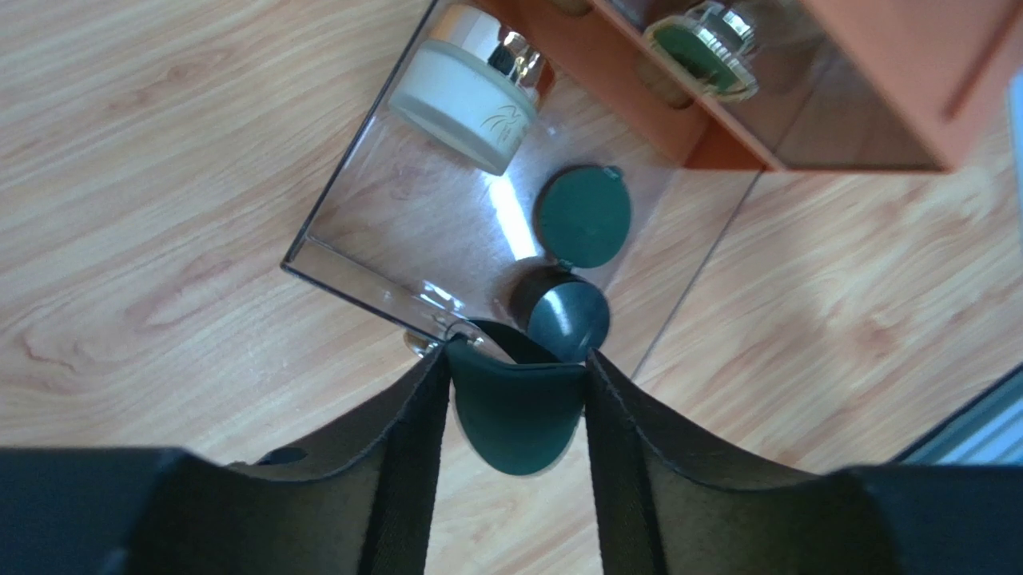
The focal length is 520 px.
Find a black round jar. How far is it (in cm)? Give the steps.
Pixel: (567, 314)
Opposite edges: (519, 280), (603, 341)
Size in the image = sqrt((603 - 519)**2 + (341 - 280)**2) = 104 px
True size ~ 5.4 cm
Distance from the camera = focal length * true size / size in the image = 520 * 5.4 / 104 = 27.0 cm
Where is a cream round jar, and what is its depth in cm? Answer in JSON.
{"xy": [462, 90], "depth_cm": 19.4}
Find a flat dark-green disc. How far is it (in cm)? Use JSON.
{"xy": [516, 420], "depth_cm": 14.2}
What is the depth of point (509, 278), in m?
0.281
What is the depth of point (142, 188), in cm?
21.9
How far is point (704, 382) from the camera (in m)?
0.338
